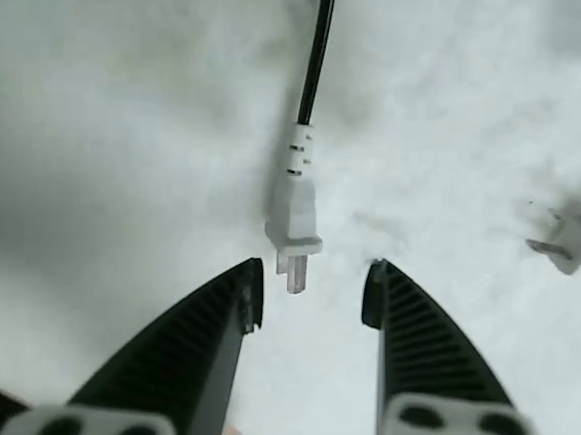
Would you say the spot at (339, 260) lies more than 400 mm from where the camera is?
no
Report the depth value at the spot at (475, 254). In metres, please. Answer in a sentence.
Measured from the camera, the spot at (475, 254) is 0.164 m away.
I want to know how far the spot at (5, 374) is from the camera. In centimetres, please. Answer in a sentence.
From the lens, the spot at (5, 374) is about 19.5 cm away.
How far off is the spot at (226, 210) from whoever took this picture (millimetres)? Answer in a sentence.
The distance between the lens and the spot at (226, 210) is 158 mm.
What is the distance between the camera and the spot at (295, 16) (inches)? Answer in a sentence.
The range from the camera to the spot at (295, 16) is 5.1 in.
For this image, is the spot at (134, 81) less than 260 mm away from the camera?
yes
